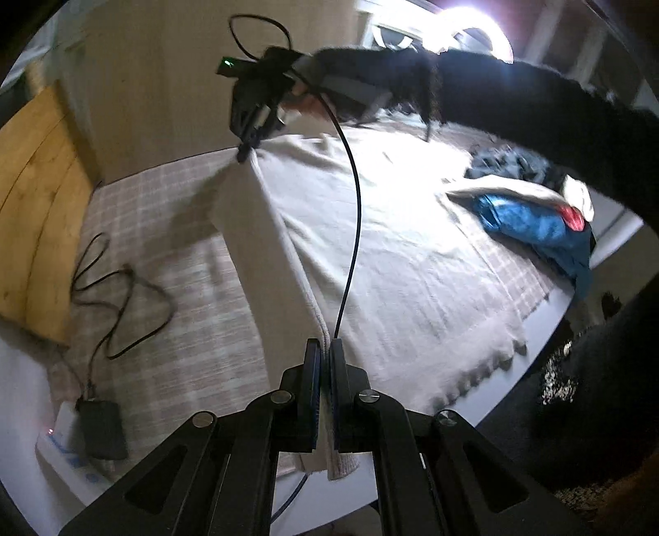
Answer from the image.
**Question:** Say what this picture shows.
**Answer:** A black gripper holds the edge of a cream cloth on a checked surface while a person in dark sleeves holds another device at the far side.

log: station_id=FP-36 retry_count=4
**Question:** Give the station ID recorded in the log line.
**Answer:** FP-36

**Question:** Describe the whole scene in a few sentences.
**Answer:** A cream cloth is spread over a pale checked surface, with a black gripper in the foreground and another dark handheld device with a cable near the cloth's far edge. A dark-sleeved arm reaches in from the right, above a small pile of blue and other coloured fabric. On the left are a wooden panel, a loose black cable, a black adapter and a white power strip.

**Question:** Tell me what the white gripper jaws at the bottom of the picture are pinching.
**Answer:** The jaws are black; they're pinching the cream cloth.

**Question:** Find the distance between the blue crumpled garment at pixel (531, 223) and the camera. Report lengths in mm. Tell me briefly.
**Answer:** Approximately 425 millimetres.

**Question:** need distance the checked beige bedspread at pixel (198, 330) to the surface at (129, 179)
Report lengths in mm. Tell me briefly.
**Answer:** Roughly 369 millimetres in a straight line.

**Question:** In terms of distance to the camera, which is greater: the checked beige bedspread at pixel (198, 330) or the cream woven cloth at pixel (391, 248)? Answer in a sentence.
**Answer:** That's the cream woven cloth.

